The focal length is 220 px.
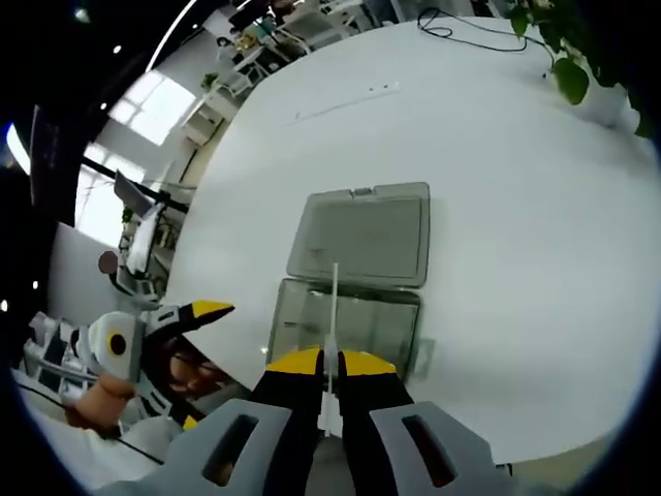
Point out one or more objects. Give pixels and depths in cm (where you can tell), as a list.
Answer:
- thin clear divider [334, 305]
- white table [496, 207]: 19.1 cm
- open plastic box [300, 320]: 28.0 cm

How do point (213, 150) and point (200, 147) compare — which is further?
point (200, 147)

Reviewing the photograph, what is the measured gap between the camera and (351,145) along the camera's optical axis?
1.102 feet

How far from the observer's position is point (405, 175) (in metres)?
0.27

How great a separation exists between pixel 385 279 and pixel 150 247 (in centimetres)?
80.1

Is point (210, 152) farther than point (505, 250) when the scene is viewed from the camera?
Yes

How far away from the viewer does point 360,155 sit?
31.7cm

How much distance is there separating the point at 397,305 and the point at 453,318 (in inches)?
2.52

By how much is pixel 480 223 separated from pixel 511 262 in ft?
0.18

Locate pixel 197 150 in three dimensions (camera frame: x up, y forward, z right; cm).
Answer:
(237.3, 397.4, -310.0)

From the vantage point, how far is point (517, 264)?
164 millimetres

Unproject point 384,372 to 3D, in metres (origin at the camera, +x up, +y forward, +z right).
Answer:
(-0.054, 0.086, 0.024)

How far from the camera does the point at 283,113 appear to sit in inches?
20.62

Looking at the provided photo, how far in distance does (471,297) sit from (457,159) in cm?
17.4

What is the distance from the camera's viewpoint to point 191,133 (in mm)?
3389

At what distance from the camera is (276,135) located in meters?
0.49

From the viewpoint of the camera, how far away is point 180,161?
11.955ft

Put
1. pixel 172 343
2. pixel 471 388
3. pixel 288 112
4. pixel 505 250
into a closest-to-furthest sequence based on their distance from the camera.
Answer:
pixel 471 388
pixel 505 250
pixel 288 112
pixel 172 343
